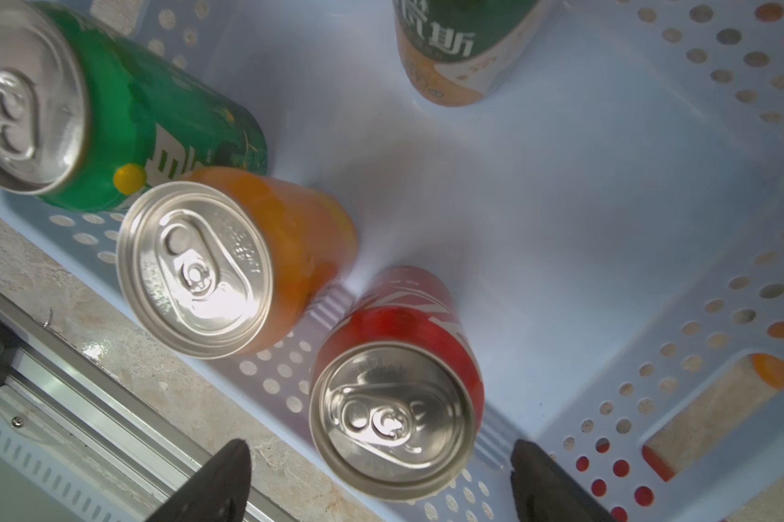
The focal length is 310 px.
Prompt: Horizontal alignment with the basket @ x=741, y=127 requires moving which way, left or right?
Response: right

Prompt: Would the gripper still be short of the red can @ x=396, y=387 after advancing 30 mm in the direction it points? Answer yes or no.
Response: No

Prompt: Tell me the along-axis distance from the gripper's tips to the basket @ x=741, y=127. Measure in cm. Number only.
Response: 11.1

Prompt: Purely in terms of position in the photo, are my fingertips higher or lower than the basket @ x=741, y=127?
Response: Lower

